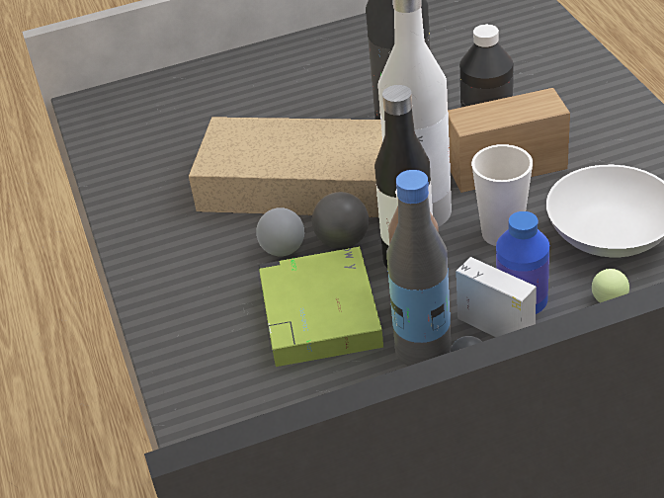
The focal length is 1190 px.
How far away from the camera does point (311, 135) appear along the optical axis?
1484 mm

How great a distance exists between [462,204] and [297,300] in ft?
0.870

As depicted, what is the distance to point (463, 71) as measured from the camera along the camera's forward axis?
1469 millimetres

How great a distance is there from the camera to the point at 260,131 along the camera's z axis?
150.0 cm

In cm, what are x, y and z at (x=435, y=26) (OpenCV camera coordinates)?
(15.2, -32.7, 175.3)

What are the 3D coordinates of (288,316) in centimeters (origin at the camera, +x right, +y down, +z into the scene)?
(-4.8, 7.3, 129.2)

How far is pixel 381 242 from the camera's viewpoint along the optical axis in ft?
4.470

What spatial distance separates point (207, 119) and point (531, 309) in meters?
0.597

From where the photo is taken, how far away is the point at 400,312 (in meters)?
1.211

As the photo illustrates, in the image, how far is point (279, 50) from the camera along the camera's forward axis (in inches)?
68.70

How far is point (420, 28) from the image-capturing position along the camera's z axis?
1.266 m

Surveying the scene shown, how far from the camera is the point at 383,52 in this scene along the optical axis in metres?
1.452

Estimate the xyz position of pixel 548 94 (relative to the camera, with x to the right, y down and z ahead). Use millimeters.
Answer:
(263, -188, 1451)

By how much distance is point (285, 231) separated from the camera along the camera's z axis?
137.0 centimetres

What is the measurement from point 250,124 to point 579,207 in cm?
42.4

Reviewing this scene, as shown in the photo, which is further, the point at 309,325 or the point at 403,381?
the point at 309,325

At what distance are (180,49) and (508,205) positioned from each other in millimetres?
626

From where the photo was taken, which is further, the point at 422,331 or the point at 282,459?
the point at 422,331

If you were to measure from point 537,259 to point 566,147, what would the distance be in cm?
25.8

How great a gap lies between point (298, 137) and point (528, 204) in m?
0.293
